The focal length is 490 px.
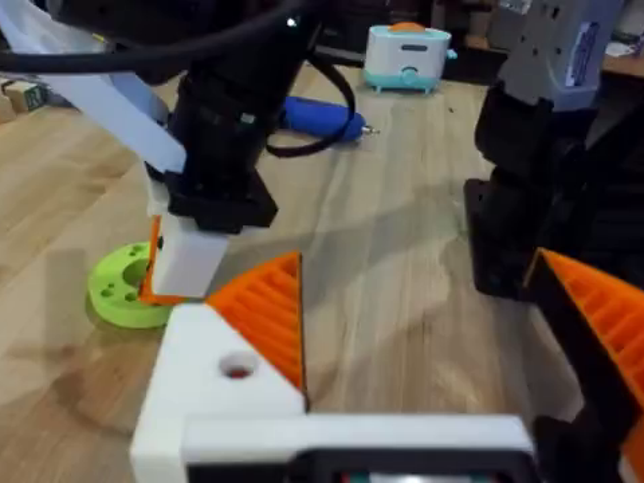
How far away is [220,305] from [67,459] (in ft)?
0.652

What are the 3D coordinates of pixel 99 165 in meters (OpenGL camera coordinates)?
(-0.252, 0.086, -0.547)

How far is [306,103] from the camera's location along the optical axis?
0.646 m

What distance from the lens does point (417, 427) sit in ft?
0.337

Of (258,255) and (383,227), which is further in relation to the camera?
(383,227)

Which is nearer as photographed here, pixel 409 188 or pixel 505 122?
pixel 505 122

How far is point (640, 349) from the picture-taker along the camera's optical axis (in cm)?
15.7

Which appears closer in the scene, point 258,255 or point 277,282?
point 277,282

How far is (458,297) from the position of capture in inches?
16.86

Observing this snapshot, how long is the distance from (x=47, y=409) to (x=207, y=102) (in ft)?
0.712

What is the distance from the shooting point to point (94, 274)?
1.229 feet

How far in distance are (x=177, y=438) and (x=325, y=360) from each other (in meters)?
0.257

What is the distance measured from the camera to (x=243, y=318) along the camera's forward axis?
150 mm

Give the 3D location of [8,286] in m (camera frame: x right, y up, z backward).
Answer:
(-0.251, -0.036, -0.382)

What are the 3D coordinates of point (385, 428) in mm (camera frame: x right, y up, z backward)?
(13, -39, -102)

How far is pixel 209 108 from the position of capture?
24.9 centimetres

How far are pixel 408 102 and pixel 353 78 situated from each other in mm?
126

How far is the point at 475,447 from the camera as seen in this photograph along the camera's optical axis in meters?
0.099

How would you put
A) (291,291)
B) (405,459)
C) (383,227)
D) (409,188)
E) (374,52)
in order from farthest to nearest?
(374,52), (409,188), (383,227), (291,291), (405,459)

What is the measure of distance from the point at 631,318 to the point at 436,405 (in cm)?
19.1

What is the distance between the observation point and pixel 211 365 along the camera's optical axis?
12.8cm

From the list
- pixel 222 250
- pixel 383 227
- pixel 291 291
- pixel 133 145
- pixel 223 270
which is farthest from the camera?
pixel 383 227

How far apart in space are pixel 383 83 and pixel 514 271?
1.567ft
